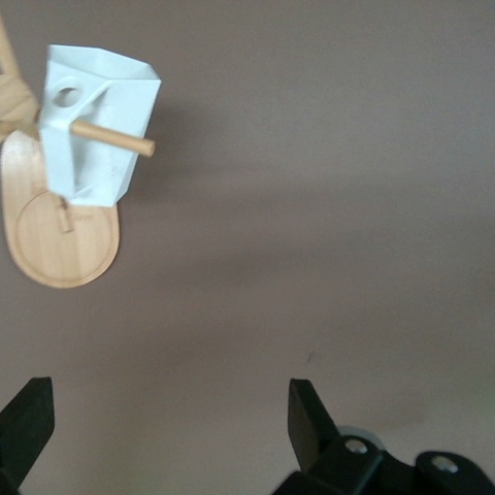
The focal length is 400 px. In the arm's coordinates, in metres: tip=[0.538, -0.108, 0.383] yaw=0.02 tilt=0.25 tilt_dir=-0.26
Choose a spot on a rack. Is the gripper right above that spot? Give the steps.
Rack: at (60, 232)
Going straight down, the gripper lands at: (120, 255)
Offset right in the image ~ -0.073 m
Offset up in the image ~ 0.035 m
Image right, in the arm's axes = (cos(yaw), sin(yaw)) = (cos(0.02), sin(0.02)) = (1.000, 0.020)
Image up, in the arm's axes = (-sin(yaw), cos(yaw)) = (-0.020, 1.000)
Move = offset right * image right + offset up * image up = -0.073 * (1.000, 0.020) + 0.035 * (-0.020, 1.000) = (-0.074, 0.034) m
Target = tip + move = (0.538, -0.108) + (-0.074, 0.034) = (0.464, -0.074) m
Distance to move = sqrt((-0.074)**2 + 0.034**2) = 0.081 m
Lined up (within 0.02 m)? 0.081 >= 0.02, so no
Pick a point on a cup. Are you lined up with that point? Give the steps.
Cup: at (126, 105)
Going straight down, the gripper lands at: (120, 255)
Offset right in the image ~ -0.002 m
Offset up in the image ~ 0.146 m
Image right, in the arm's axes = (cos(yaw), sin(yaw)) = (cos(0.02), sin(0.02)) = (1.000, 0.020)
Image up, in the arm's axes = (-sin(yaw), cos(yaw)) = (-0.020, 1.000)
Move = offset right * image right + offset up * image up = -0.002 * (1.000, 0.020) + 0.146 * (-0.020, 1.000) = (-0.005, 0.146) m
Target = tip + move = (0.538, -0.108) + (-0.005, 0.146) = (0.533, 0.038) m
Distance to move = sqrt((-0.005)**2 + 0.146**2) = 0.146 m
Lined up (within 0.02 m)? 0.146 >= 0.02, so no
